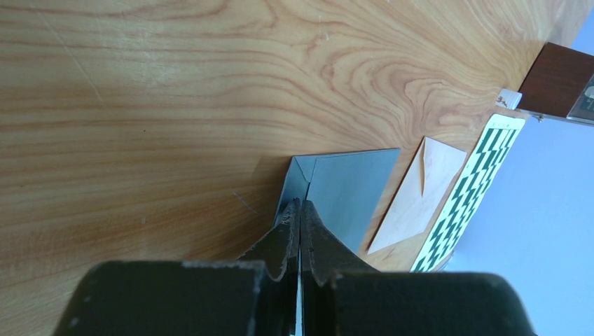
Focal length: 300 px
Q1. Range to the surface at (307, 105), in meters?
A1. 0.125 m or so.

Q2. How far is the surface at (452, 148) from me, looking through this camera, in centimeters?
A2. Estimated at 30.5 cm.

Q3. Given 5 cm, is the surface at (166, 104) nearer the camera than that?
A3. No.

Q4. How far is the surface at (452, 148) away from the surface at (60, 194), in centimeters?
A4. ~31.4 cm

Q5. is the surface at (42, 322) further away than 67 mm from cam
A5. Yes.

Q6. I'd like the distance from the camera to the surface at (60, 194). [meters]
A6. Roughly 0.075 m from the viewpoint.

